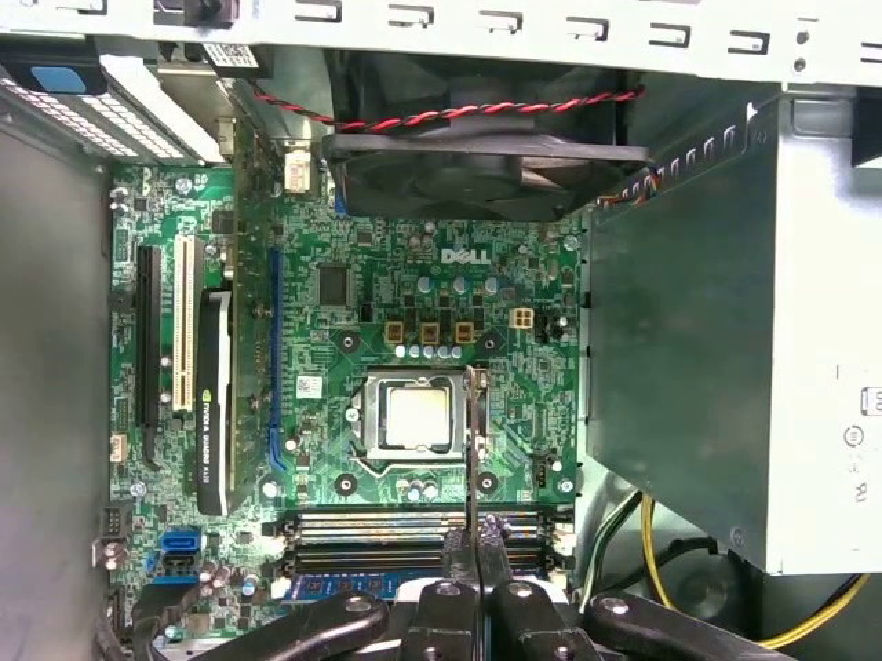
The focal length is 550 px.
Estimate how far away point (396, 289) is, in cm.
29.0
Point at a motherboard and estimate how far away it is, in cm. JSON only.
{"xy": [295, 340], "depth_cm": 28.6}
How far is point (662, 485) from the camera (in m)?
0.22
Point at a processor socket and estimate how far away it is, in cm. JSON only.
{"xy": [411, 420], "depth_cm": 28.6}
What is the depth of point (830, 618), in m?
0.25
